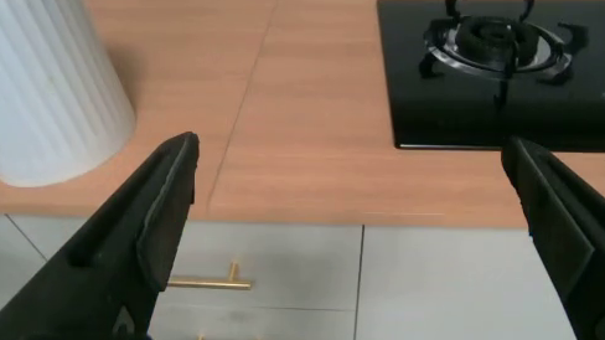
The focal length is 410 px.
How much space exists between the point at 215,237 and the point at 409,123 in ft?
0.82

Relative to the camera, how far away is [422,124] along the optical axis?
45.0cm

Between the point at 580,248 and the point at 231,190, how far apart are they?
0.35 meters

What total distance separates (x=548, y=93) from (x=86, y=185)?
0.54 meters

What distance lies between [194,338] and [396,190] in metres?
0.50

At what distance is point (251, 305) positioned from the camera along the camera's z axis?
584 mm

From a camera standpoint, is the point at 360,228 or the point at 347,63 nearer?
the point at 360,228

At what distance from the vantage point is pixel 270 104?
1.634ft

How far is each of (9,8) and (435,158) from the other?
1.342 ft

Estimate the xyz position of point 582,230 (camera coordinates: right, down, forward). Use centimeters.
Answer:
(5.9, 1.3, 8.2)

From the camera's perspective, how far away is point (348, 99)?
49.3 centimetres

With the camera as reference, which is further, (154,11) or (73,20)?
(154,11)

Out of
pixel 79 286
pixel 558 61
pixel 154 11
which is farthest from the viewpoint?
pixel 154 11

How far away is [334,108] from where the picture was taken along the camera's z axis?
1.584 ft

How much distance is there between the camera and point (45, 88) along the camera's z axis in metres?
0.39

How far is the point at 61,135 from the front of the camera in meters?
0.42

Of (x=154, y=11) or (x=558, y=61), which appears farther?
(x=154, y=11)

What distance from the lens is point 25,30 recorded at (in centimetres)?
35.6

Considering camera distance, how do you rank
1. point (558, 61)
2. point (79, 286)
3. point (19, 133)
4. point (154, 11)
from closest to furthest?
point (79, 286) → point (19, 133) → point (558, 61) → point (154, 11)

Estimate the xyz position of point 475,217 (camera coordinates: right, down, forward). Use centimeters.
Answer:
(16.6, 4.6, 38.1)

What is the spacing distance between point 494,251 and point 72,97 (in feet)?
1.51

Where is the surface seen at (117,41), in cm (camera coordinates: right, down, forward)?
(-28.9, -20.1, 63.9)

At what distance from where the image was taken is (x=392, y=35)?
0.58 meters
